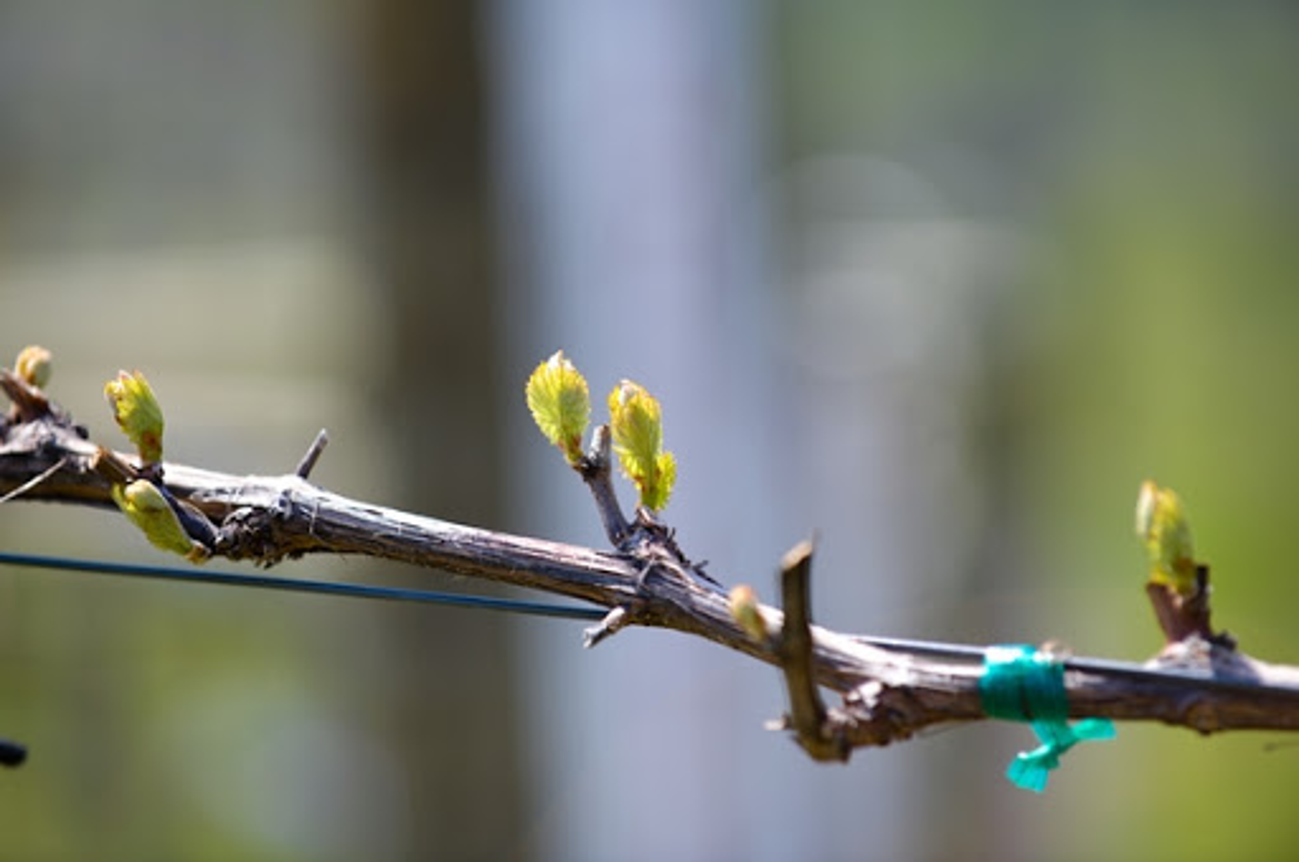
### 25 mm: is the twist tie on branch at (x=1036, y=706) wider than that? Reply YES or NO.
NO

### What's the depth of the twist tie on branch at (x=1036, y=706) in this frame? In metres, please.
around 0.383 m

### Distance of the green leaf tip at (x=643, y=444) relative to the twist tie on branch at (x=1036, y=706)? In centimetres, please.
around 7.7 cm

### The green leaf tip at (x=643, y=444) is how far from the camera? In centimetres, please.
around 40.7 cm

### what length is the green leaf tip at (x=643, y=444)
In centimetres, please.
around 2.2 cm

